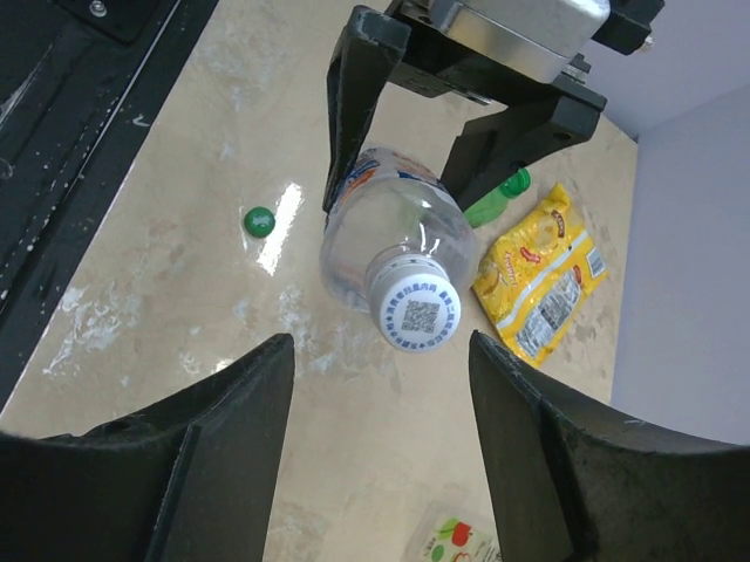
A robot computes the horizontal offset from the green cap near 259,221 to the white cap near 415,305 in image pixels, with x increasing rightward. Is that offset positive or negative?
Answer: positive
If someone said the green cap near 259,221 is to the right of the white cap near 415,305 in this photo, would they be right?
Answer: no
